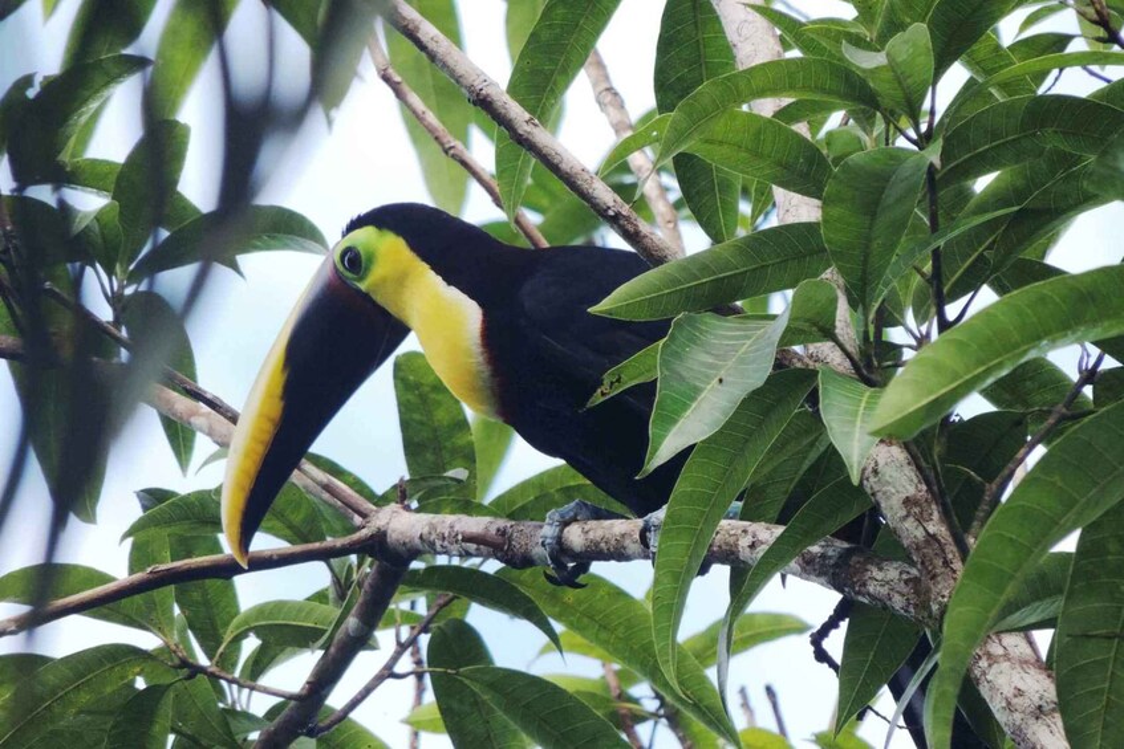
the toucan at column 477, row 357 observed depth: 95 centimeters
